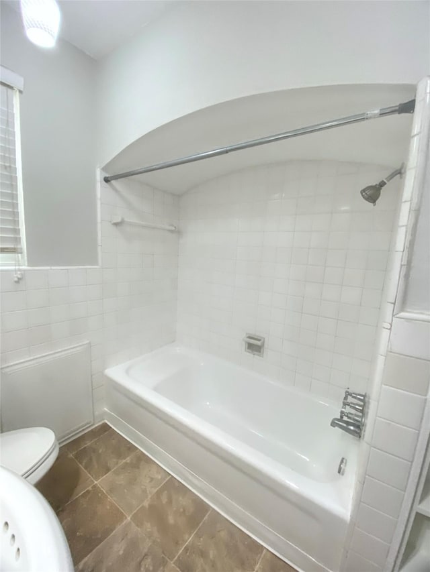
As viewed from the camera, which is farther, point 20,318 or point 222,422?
point 222,422

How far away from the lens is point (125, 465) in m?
1.43

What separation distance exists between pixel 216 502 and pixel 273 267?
4.83 ft

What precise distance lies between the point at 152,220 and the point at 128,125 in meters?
0.74

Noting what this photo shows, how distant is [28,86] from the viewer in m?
1.21

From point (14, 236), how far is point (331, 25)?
1.72m

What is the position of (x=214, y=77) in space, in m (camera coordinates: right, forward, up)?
(0.00, 0.96, 0.89)

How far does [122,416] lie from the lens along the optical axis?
1.66 metres

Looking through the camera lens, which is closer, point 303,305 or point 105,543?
point 105,543

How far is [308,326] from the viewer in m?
1.59

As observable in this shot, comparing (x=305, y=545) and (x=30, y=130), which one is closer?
(x=305, y=545)

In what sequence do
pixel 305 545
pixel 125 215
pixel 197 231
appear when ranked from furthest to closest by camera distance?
pixel 197 231
pixel 125 215
pixel 305 545

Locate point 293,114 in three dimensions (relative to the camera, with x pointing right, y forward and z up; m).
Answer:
(0.36, 1.02, 0.78)

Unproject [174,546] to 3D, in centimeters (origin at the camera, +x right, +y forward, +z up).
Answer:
(-19, 103, -120)

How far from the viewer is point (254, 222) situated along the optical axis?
1757 mm

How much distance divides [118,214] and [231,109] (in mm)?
1085

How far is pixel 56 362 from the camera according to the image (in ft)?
4.81

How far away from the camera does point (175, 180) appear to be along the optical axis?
183 centimetres

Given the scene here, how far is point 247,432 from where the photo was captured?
1.70 meters

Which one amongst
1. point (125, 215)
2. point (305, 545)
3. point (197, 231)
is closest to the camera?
point (305, 545)

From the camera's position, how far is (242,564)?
3.24 ft

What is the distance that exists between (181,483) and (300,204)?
1941 mm

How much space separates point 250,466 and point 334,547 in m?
0.40
